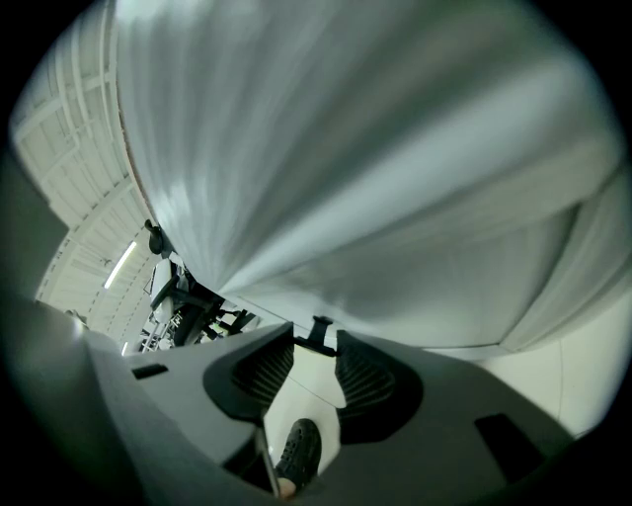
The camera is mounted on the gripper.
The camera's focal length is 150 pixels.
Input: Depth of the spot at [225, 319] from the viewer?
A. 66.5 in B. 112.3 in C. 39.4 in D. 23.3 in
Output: C.
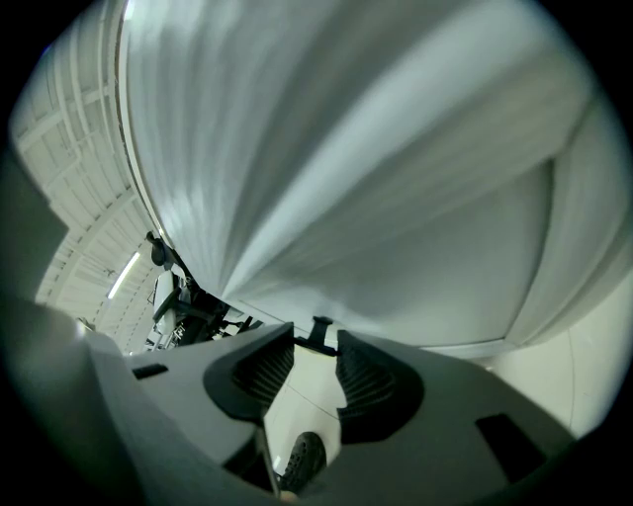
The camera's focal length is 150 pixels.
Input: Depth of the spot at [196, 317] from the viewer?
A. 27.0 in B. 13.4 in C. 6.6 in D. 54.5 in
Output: A.
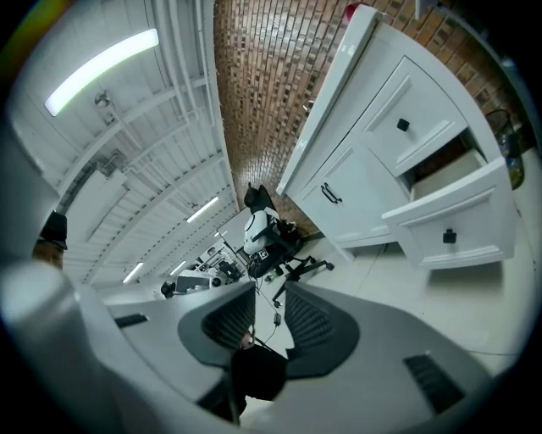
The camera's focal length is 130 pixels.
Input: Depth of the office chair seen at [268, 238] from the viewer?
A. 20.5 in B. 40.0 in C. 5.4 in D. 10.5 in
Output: B.
